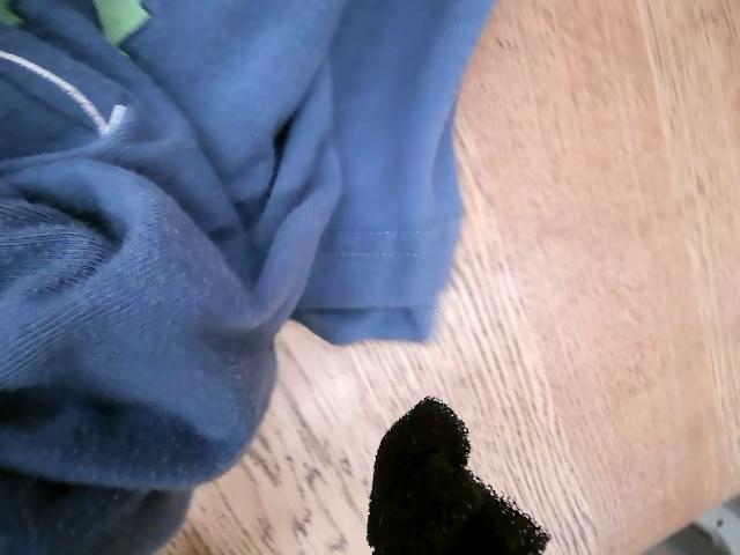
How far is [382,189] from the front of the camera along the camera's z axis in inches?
5.62

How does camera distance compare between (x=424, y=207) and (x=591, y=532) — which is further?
(x=591, y=532)

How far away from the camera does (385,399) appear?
163mm

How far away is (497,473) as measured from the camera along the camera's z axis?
18.0cm

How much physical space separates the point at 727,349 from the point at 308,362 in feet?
0.660

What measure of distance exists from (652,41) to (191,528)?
265mm

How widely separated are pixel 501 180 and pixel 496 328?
6.0cm

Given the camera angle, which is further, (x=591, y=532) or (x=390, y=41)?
(x=591, y=532)

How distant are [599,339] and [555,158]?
81 millimetres

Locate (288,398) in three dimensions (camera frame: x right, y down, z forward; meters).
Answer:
(-0.032, 0.048, 0.155)

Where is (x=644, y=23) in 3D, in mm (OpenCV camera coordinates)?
(107, -97, 155)

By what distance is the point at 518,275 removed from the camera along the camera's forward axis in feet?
0.535

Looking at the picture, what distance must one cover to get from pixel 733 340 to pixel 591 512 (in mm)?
108

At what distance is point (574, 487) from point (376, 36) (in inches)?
8.31

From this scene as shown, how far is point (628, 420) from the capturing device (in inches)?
7.40

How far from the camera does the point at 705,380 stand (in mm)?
193

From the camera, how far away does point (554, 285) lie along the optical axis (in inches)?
6.57

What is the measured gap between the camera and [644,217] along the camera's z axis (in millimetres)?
170

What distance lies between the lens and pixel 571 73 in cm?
15.2

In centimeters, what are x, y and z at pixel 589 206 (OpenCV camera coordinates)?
(8.9, -2.7, 16.3)
